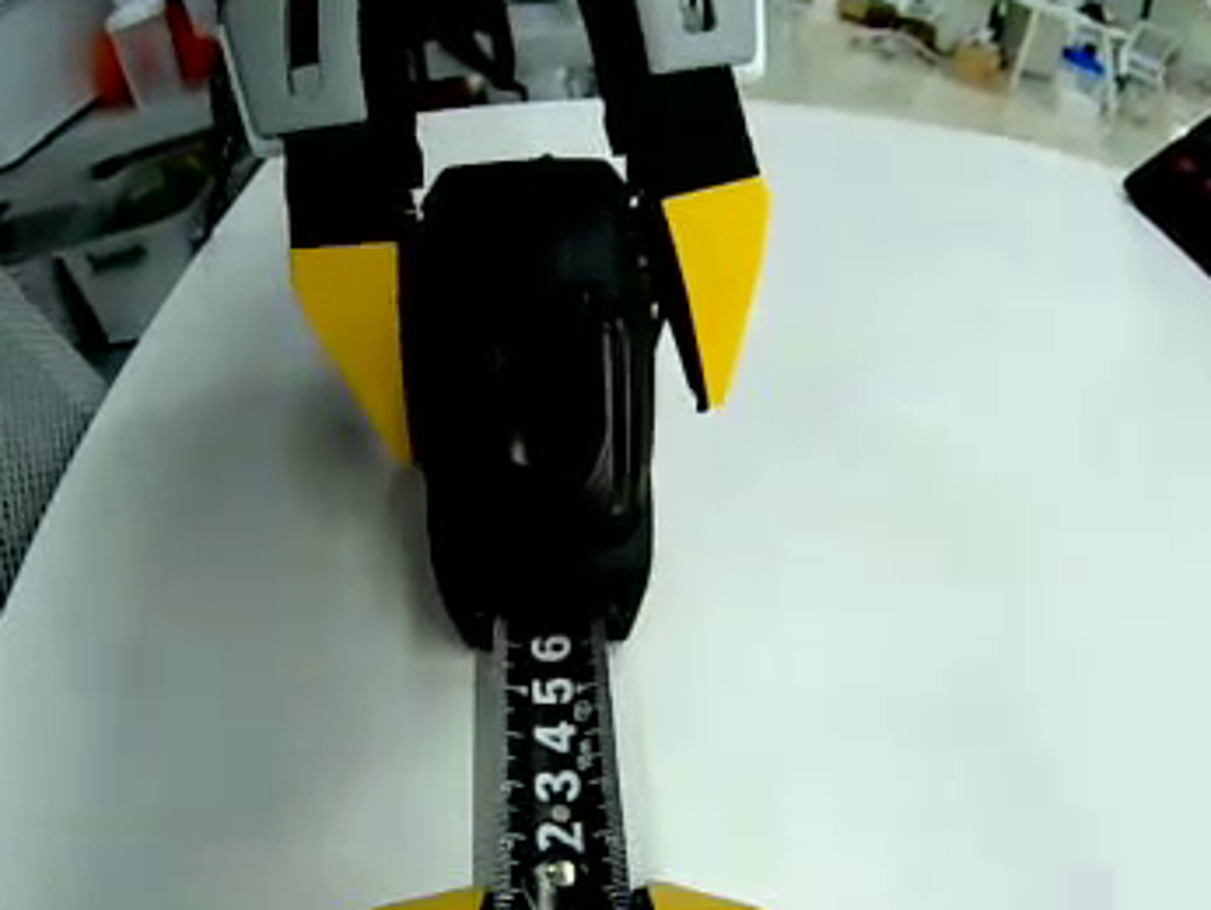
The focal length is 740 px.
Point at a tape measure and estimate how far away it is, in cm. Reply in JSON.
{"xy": [561, 831], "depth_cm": 12.4}
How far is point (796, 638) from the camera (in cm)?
16.4
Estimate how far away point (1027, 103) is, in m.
2.669
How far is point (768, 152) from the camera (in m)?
0.353
